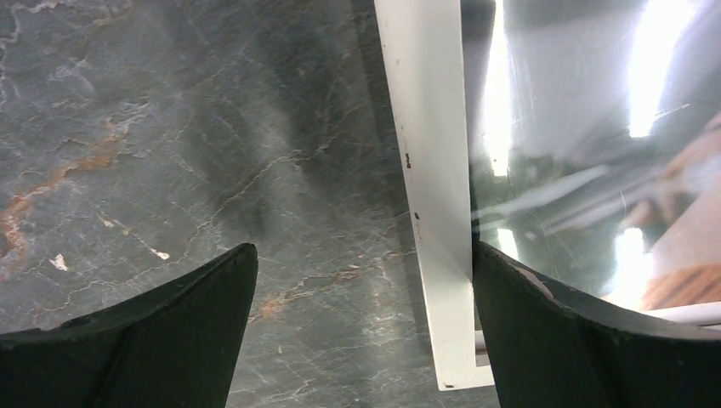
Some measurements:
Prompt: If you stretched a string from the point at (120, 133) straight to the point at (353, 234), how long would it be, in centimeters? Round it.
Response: 9 centimeters

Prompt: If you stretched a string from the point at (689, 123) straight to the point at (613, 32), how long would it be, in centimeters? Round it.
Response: 5 centimeters

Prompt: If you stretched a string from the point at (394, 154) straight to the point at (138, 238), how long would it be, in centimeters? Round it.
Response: 12 centimeters

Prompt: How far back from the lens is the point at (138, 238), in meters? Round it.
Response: 0.16 meters

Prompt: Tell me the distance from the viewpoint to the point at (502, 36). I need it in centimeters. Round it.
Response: 11 centimeters

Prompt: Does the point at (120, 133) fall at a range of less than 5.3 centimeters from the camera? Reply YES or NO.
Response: NO

